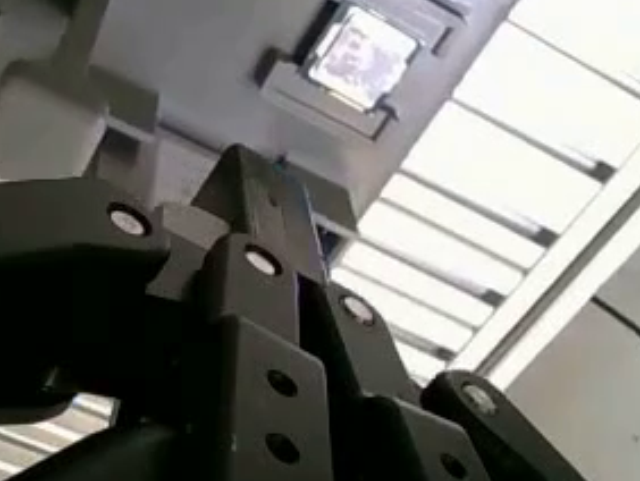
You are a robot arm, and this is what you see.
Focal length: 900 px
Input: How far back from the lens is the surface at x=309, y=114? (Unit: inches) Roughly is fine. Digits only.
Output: 14
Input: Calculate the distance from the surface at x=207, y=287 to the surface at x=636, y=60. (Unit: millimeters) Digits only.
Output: 323
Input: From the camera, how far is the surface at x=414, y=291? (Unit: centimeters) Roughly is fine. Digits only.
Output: 44
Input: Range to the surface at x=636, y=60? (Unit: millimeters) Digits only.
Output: 387
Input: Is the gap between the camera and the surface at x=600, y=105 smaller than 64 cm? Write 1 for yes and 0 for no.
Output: 1
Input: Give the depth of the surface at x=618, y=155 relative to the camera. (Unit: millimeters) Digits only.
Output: 410
